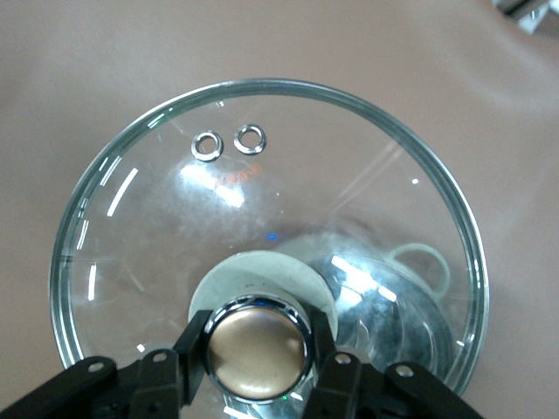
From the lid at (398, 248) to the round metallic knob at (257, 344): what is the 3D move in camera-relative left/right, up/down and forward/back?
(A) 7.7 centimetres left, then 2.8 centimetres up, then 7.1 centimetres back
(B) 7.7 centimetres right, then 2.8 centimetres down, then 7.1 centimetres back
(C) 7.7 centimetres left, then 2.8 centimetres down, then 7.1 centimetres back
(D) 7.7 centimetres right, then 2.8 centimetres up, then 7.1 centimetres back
C
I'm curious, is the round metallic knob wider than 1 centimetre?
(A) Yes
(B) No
A
